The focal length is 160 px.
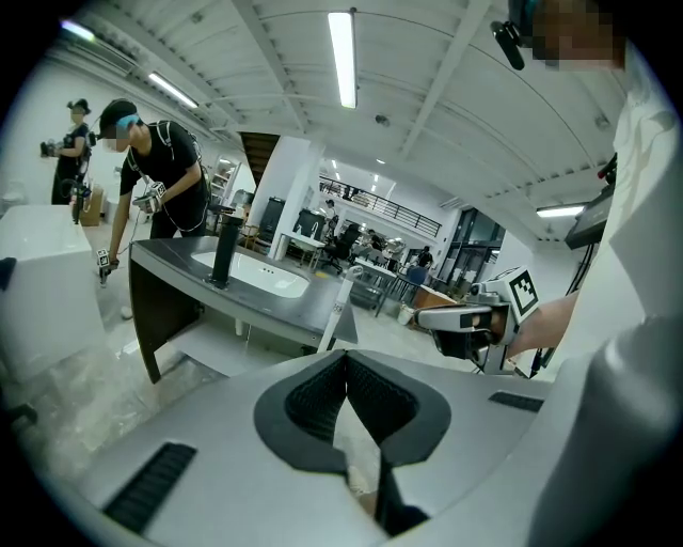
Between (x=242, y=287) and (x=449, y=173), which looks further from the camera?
(x=449, y=173)

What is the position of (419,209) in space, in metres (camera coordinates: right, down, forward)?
(3.004, -2.406, 5.725)

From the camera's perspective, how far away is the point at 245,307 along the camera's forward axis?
36.0 centimetres

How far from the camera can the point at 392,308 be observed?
2926 mm

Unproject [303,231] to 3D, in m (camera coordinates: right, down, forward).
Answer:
(-0.705, -0.730, 2.828)

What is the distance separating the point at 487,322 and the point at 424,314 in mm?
93

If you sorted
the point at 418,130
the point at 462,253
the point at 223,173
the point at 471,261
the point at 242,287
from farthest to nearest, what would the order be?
the point at 462,253, the point at 471,261, the point at 223,173, the point at 418,130, the point at 242,287

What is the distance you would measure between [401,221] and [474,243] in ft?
9.116

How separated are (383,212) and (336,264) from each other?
3.866m

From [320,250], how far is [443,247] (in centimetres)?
528.2

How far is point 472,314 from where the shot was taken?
0.178 m

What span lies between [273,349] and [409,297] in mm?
3037

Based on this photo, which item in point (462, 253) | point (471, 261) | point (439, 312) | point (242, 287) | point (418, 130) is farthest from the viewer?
point (462, 253)

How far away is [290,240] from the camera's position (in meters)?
2.844

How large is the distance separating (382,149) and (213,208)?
9.957ft

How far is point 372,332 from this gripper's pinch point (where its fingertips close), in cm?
212.3

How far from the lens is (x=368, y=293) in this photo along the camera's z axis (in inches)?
114.44

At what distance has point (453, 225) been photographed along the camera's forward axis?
219.05 inches

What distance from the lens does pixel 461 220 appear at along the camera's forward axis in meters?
5.504

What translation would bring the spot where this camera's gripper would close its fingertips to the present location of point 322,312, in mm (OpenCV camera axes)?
(-66, 65, 350)

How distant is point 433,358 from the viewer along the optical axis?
1.892 metres

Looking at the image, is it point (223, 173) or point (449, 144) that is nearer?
point (449, 144)

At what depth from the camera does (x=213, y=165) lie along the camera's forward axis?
3.301m

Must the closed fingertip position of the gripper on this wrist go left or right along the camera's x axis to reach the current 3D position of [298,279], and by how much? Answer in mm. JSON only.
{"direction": "left", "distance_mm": 205}

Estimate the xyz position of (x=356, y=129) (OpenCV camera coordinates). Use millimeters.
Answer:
(232, -2309, 2126)

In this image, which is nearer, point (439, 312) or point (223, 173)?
point (439, 312)

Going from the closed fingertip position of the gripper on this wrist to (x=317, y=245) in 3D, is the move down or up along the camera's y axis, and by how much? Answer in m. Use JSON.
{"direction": "up", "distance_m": 0.479}
